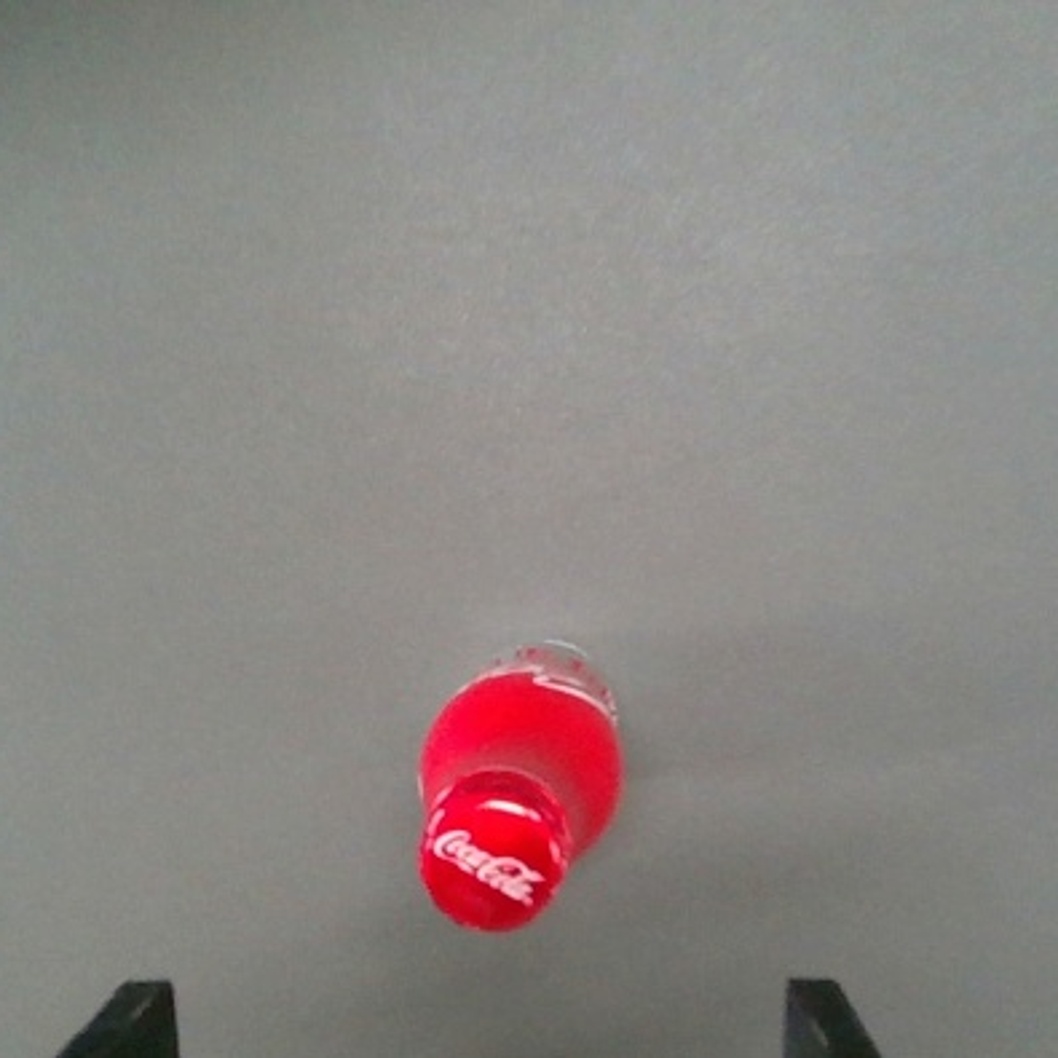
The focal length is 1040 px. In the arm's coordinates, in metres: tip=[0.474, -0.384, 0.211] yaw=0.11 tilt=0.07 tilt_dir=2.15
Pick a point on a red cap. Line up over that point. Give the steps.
Red cap: at (496, 858)
Going straight down, the gripper lands at: (486, 935)
Offset right in the image ≈ 0.002 m
Offset up in the image ≈ 0.014 m
Image right, in the arm's axes = (cos(yaw), sin(yaw)) = (cos(0.11), sin(0.11)) = (0.994, 0.110)
Image up, in the arm's axes = (-sin(yaw), cos(yaw)) = (-0.110, 0.994)
Move = offset right · image right + offset up · image up = 0.002 · (0.994, 0.110) + 0.014 · (-0.110, 0.994) = (0.000, 0.014) m
New position = tip + move = (0.474, -0.384) + (0.000, 0.014) = (0.474, -0.370) m
Distance to move = √(0.000² + 0.014²) = 0.014 m
Already lined up (within 0.02 m)? 0.014 < 0.02, so yes
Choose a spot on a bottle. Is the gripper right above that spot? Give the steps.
Bottle: at (518, 751)
Going straight down, the gripper lands at: (486, 935)
Offset right in the image ≈ 0.004 m
Offset up in the image ≈ 0.028 m
Image right, in the arm's axes = (cos(yaw), sin(yaw)) = (cos(0.11), sin(0.11)) = (0.994, 0.110)
Image up, in the arm's axes = (-sin(yaw), cos(yaw)) = (-0.110, 0.994)
Move = offset right · image right + offset up · image up = 0.004 · (0.994, 0.110) + 0.028 · (-0.110, 0.994) = (0.001, 0.028) m
New position = tip + move = (0.474, -0.384) + (0.001, 0.028) = (0.475, -0.356) m
Distance to move = √(0.001² + 0.028²) = 0.028 m
Lined up (within 0.02 m)? 0.028 ≥ 0.02, so no
